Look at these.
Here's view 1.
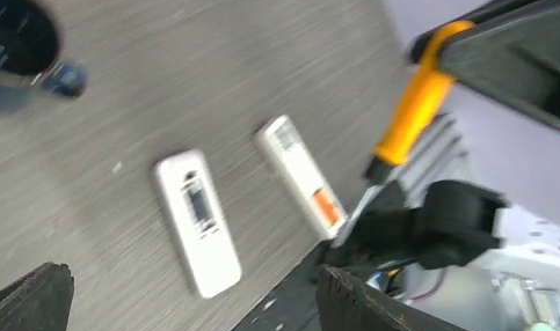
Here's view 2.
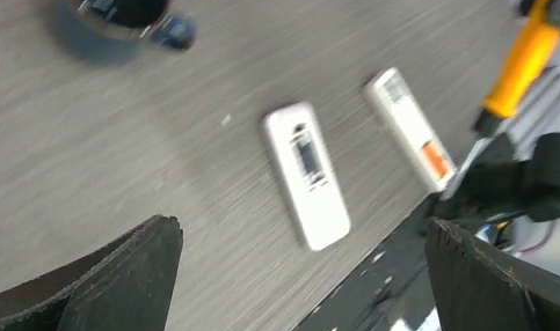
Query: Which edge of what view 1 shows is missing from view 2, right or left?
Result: Right
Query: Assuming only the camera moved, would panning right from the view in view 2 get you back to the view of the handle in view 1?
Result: Yes
